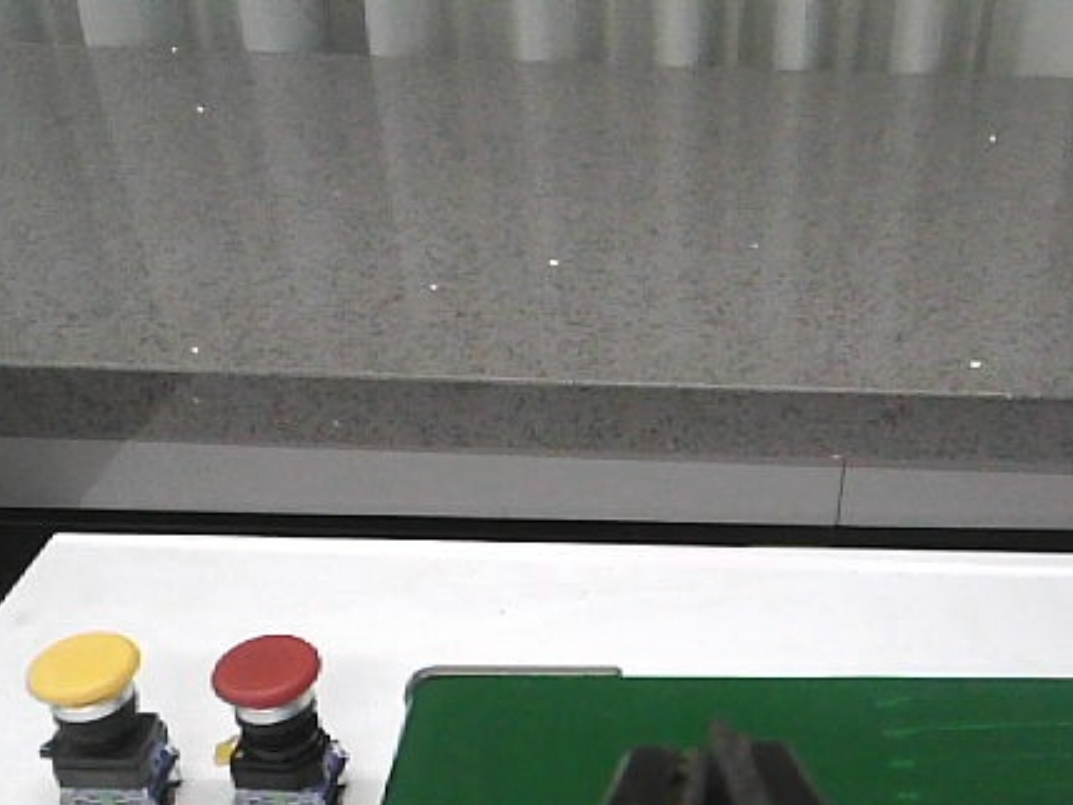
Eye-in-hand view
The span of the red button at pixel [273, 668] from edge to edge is 1.5 in.
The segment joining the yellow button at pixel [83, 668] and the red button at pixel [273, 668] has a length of 2.7 in.
